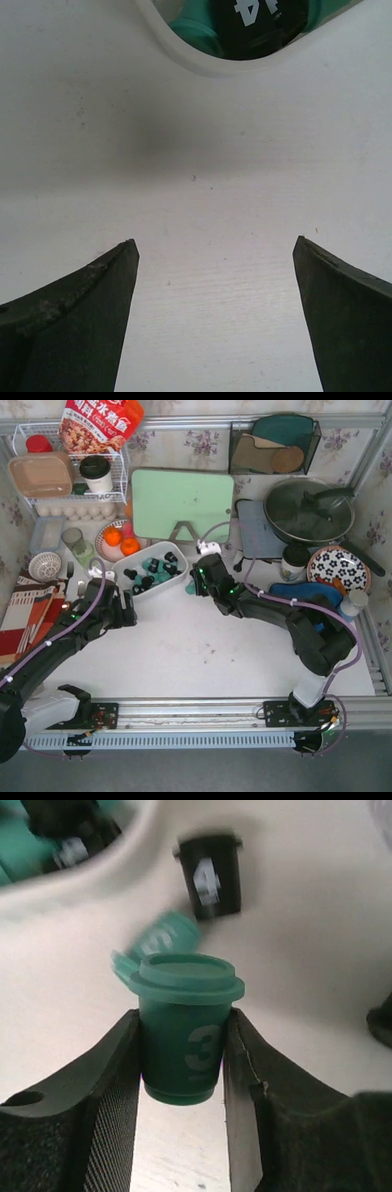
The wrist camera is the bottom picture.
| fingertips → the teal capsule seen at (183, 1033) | 2.9 centimetres |
